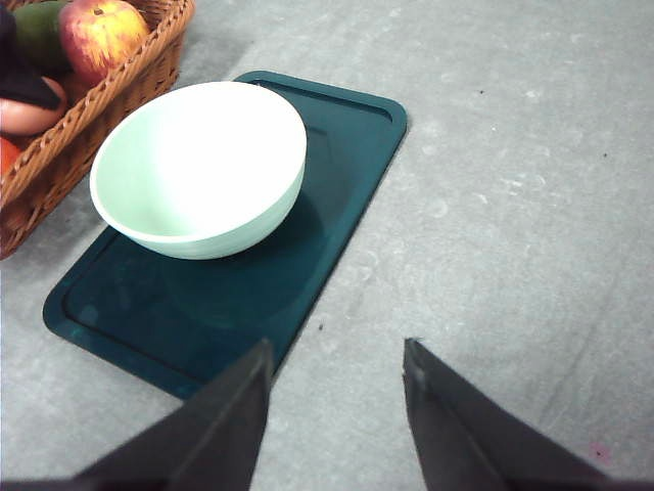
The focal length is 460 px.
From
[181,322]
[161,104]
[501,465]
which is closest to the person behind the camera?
[501,465]

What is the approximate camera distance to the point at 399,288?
292 millimetres

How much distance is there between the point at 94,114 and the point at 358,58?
0.745 feet

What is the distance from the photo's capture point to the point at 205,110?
32.0 cm

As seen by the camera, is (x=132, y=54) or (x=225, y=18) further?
(x=225, y=18)

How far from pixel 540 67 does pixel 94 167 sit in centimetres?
35.3

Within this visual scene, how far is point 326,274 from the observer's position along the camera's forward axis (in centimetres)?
29.8

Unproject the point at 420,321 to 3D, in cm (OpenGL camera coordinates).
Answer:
(5.1, -4.7, -27.9)

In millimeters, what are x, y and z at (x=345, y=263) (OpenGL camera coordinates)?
(7, -13, -306)

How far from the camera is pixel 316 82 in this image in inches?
16.19

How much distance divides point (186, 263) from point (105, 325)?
6.2 centimetres

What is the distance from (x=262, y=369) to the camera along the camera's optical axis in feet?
0.354

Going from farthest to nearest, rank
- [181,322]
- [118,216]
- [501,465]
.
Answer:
1. [181,322]
2. [118,216]
3. [501,465]

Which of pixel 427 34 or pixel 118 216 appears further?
pixel 427 34

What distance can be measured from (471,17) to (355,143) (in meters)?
0.195

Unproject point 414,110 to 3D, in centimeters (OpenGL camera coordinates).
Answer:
(6.4, 10.9, -37.9)

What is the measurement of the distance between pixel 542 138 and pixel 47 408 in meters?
0.376

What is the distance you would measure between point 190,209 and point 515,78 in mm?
284

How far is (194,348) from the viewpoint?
0.280 metres

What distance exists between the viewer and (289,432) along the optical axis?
9.91 inches

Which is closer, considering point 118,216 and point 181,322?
point 118,216

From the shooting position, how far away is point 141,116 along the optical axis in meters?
0.306

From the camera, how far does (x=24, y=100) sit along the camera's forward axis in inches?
13.80
